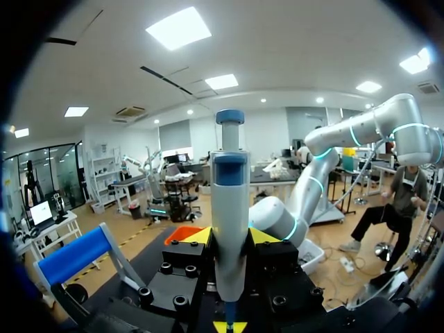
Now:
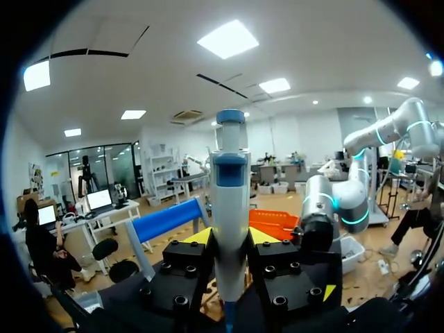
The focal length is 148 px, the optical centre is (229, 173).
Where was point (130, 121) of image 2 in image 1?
[72, 118]
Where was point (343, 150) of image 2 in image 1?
[290, 148]
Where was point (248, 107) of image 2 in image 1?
[193, 104]
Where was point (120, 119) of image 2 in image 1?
[63, 117]
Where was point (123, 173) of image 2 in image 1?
[67, 177]
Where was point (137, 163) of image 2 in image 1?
[80, 166]
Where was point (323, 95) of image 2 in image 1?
[272, 93]
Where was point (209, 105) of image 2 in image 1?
[153, 101]
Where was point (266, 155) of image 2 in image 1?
[209, 154]
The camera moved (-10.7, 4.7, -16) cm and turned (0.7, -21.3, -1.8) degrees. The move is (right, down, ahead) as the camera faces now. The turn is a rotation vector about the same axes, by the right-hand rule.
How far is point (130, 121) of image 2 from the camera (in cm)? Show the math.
Match in image 1: (72, 118)
Lens distortion: too large to triangulate
Depth by eye ≈ 337.4 cm
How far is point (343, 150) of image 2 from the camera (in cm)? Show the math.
Match in image 1: (290, 148)
Lens distortion: too large to triangulate
Depth by eye ≈ 399.7 cm
